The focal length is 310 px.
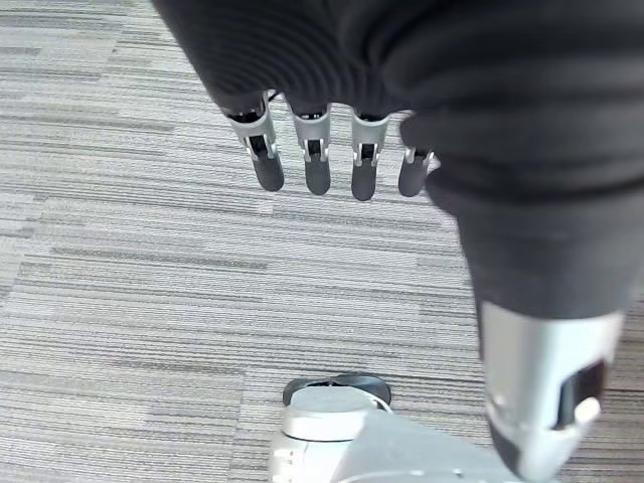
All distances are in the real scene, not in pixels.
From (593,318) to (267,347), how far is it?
21.38 inches

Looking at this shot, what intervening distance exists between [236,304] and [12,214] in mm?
473

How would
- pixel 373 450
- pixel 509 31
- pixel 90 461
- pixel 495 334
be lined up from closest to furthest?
pixel 509 31, pixel 495 334, pixel 373 450, pixel 90 461

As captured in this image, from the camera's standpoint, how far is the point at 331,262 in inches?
23.91

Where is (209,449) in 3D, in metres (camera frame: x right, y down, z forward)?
(-0.205, 0.327, 0.545)

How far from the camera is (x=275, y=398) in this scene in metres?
0.56

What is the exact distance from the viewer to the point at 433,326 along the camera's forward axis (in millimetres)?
585

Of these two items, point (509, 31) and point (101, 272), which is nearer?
point (509, 31)

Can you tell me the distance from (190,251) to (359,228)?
329 millimetres

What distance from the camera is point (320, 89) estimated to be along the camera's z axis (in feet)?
0.28

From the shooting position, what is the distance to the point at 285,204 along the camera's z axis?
635mm

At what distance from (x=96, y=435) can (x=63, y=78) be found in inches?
28.92

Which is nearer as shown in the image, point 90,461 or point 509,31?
point 509,31

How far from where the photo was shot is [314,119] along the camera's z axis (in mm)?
146

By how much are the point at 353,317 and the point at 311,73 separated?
1.718 feet

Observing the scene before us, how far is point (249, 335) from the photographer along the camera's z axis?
1.843 feet

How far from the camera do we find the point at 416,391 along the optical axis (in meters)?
0.58

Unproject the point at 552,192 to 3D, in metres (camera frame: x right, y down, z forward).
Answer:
(0.036, -0.011, 0.051)

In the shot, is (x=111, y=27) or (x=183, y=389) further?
(x=111, y=27)

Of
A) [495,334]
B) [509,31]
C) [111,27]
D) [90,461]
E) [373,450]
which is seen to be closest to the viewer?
[509,31]

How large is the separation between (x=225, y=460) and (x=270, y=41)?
64.1 cm

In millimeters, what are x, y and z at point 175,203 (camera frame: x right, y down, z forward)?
(-303, -110, 623)

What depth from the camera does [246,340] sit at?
559mm
